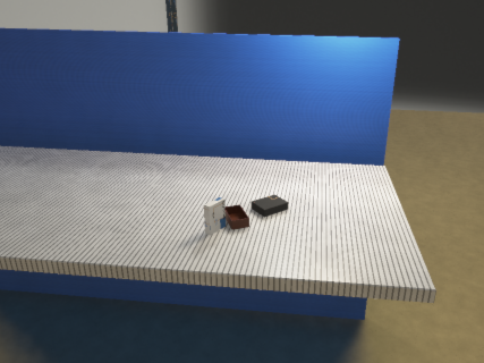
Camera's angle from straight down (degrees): 67 deg
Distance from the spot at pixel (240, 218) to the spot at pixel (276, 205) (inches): 3 inches
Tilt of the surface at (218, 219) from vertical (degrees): 0 deg
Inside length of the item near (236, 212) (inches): 3 inches
